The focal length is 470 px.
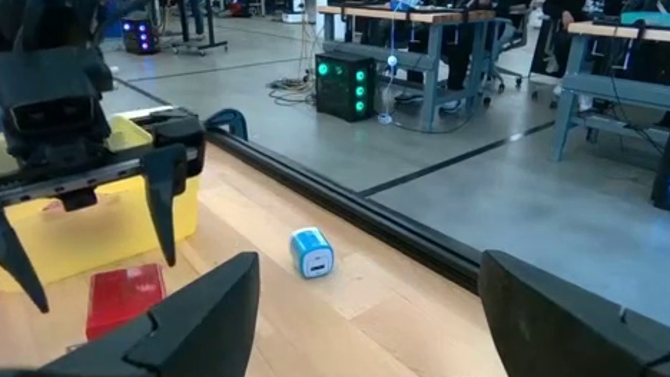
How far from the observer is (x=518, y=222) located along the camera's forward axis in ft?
7.09

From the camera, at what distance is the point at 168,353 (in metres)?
0.06

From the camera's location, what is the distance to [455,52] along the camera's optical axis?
3380 mm

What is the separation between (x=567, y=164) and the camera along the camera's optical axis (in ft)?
9.21

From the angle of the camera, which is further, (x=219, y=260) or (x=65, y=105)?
(x=219, y=260)

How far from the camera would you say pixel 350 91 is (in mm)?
3447

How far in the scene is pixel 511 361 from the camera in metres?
0.09

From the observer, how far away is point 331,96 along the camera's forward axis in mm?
3588

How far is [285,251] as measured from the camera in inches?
16.99

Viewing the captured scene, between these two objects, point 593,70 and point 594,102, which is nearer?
point 593,70

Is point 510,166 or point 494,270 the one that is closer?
point 494,270

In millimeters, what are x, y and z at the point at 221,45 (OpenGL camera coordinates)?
(-1328, 1669, -5425)

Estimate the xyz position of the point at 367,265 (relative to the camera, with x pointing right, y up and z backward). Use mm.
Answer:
(28, -68, -412)

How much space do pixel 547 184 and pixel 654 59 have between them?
34.05 inches

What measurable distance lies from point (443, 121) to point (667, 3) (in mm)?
1510

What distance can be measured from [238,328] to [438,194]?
2401 mm

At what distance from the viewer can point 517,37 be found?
4.13 meters

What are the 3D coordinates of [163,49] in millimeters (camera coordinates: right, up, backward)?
(-1995, 1619, -5410)

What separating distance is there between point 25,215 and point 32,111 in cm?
12.6

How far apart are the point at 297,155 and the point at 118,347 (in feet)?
9.34

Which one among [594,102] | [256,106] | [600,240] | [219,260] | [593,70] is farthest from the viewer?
[256,106]

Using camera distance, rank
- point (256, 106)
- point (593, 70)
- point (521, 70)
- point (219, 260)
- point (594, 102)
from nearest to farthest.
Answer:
1. point (219, 260)
2. point (593, 70)
3. point (594, 102)
4. point (256, 106)
5. point (521, 70)

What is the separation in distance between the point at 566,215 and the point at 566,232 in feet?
0.56
